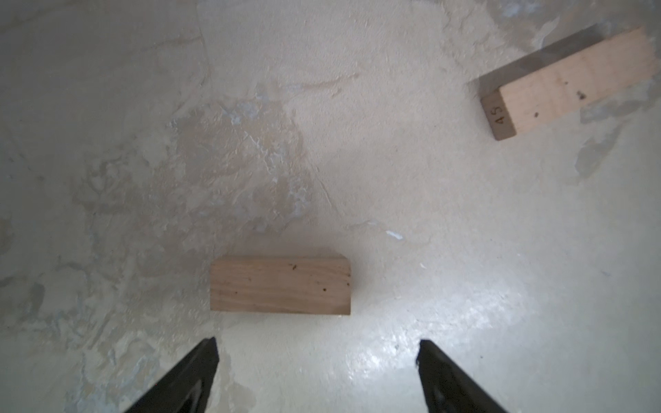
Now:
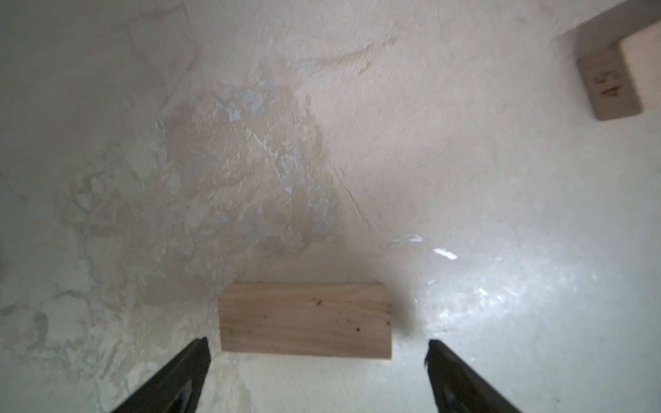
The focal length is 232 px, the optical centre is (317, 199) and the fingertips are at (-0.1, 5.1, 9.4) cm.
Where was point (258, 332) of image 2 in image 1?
[243, 293]
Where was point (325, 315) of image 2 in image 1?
[298, 277]
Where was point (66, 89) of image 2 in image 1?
[95, 91]
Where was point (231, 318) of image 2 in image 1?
[221, 280]
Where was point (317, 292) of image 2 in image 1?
[293, 261]
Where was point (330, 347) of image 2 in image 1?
[301, 305]
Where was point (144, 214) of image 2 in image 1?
[151, 196]
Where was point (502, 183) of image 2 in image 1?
[434, 182]
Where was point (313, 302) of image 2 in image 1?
[290, 266]
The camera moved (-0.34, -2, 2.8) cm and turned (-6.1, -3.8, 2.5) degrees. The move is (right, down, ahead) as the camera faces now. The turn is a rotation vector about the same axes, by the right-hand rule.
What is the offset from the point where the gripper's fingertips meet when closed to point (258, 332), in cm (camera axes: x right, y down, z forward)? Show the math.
In image 1: (243, 293)
Lens distortion: small
Corrected for the turn = (243, 293) rotated by (6.1, 3.8, -2.5) degrees = (265, 267)
Parallax in y = 267 - 332 = -65 px
Pixels from centre = 267 - 199 = 68 px
Depth = (focal length · move down - pixels from centre · move ahead) / parallax = (232 · (-2) - 68 · 2.8) / (-65) = (-464 - 190.4) / (-65) = -654.4 / (-65) = 10.1 cm
Right of the camera ≈ -2.6 cm
Down from the camera ≈ 5.4 cm
From the fingertips = (right, down, depth) - fingertips = (-2.6, 5.4, 10.1) - (-0.1, 5.1, 9.4) = (-2.5, 0.3, 0.7) cm
Between the fingers? maybe
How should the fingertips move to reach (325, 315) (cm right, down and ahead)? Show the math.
In image 1: (298, 277)
Lens distortion: small
Corrected for the turn = (298, 277) rotated by (6.1, 3.8, -2.5) degrees = (317, 251)
Parallax in y = 251 - 315 = -64 px
Pixels from centre = 251 - 199 = 52 px
Depth = (focal length · move down - pixels from centre · move ahead) / parallax = (232 · (-2) - 52 · 2.8) / (-64) = (-464 - 145.6) / (-64) = -609.6 / (-64) = 9.5 cm
Right of the camera ≈ 0.3 cm
Down from the camera ≈ 4.4 cm
From the fingertips = (right, down, depth) - fingertips = (0.3, 4.4, 9.5) - (-0.1, 5.1, 9.4) = (0.4, -0.7, 0.1) cm
Between the fingers? yes
